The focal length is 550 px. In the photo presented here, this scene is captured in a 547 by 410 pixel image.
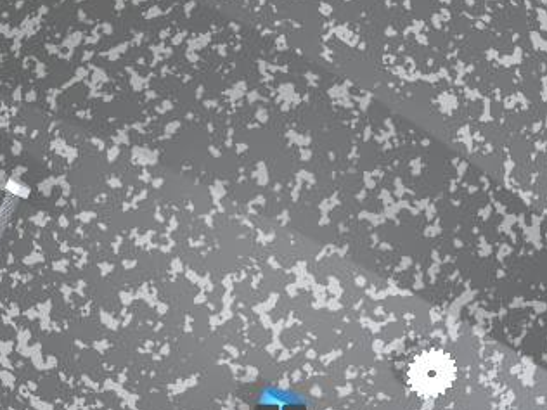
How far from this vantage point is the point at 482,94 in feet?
1.090

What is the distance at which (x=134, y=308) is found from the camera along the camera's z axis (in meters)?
0.328

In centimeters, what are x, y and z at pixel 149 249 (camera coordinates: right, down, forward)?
(-7.6, 2.7, 32.9)

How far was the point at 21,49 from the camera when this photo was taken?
1.083 ft

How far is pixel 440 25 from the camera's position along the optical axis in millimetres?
333

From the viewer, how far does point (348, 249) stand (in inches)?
12.98

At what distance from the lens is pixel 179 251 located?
12.94 inches

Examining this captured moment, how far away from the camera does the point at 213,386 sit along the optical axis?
32.8 cm

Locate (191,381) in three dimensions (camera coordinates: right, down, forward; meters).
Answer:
(-0.051, 0.110, 0.327)

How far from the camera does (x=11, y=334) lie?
327mm

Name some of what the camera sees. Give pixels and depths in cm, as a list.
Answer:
- gear [428,371]: 31.6 cm
- bolt [4,215]: 31.6 cm
